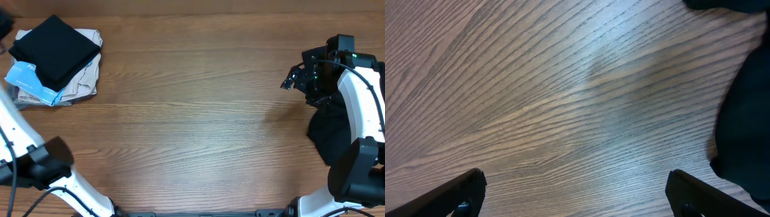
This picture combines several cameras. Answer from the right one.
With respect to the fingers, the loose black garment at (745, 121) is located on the right.
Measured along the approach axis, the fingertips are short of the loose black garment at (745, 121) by 0.078 m.
